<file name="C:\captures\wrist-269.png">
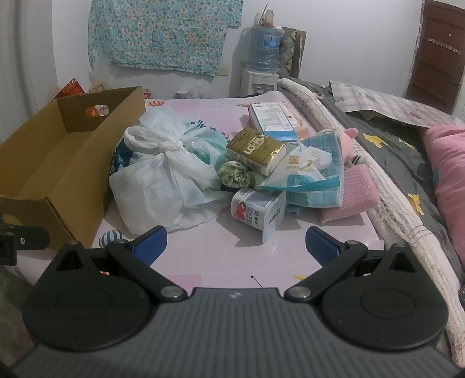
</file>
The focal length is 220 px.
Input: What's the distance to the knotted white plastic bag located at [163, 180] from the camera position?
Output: about 29.3 cm
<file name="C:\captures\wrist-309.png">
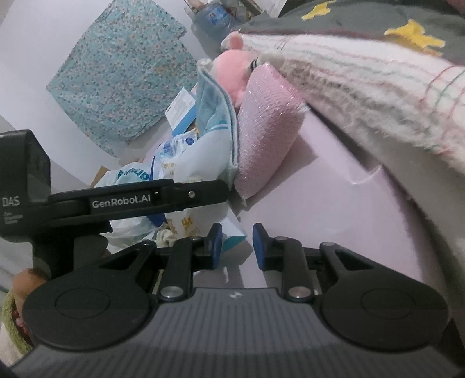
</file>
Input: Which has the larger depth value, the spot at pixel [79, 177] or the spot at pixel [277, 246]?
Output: the spot at pixel [79, 177]
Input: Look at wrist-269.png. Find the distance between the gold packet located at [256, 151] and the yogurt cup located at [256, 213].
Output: about 8.7 cm
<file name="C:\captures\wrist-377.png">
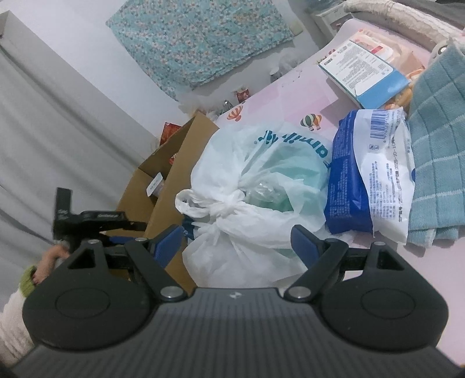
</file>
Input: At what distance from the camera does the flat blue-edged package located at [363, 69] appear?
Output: about 22.8 cm
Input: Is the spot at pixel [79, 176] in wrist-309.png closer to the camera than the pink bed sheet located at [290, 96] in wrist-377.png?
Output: no
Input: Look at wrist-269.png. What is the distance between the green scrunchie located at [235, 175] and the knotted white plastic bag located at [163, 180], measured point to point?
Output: about 10.3 cm
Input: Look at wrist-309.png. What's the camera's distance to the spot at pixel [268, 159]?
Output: about 15.0 cm
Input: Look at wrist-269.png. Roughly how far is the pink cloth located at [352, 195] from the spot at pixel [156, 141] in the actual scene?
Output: about 31.7 cm
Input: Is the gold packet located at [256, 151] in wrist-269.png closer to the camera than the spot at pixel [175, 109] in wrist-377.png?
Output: yes
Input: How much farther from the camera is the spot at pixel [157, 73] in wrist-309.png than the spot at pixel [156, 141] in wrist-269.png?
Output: 126.9 cm
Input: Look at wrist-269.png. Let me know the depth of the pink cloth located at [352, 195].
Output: about 31.5 cm
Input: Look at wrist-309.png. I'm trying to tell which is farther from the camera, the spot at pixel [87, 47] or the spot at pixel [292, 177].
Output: the spot at pixel [87, 47]
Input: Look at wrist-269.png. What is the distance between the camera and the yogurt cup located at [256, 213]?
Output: about 29.0 cm
